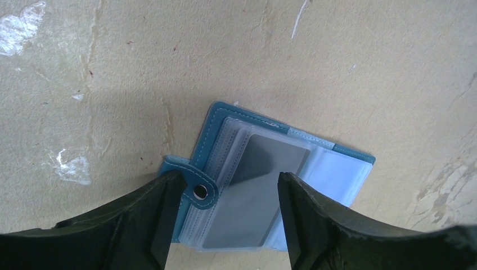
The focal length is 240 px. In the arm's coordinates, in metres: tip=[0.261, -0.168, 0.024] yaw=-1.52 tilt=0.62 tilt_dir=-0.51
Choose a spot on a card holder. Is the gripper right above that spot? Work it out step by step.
Card holder: at (249, 148)
Spot straight below the gripper: (225, 169)
Gap right in the image ≈ 0.017 m
Gap up in the image ≈ 0.012 m
Image right, in the arm's axes = (cos(yaw), sin(yaw)) = (cos(-1.52), sin(-1.52)) = (0.051, -0.999)
Image up, in the arm's axes = (-sin(yaw), cos(yaw)) = (0.999, 0.051)
Move = gap right × image right + gap up × image up = 0.017 × (0.051, -0.999) + 0.012 × (0.999, 0.051) = (0.013, -0.016) m
Target = tip + move = (0.261, -0.168) + (0.013, -0.016) = (0.274, -0.184) m
Length of the move = √(0.013² + (-0.016)²) = 0.021 m
Lined up (within 0.02 m)? 0.021 ≥ 0.02, so no
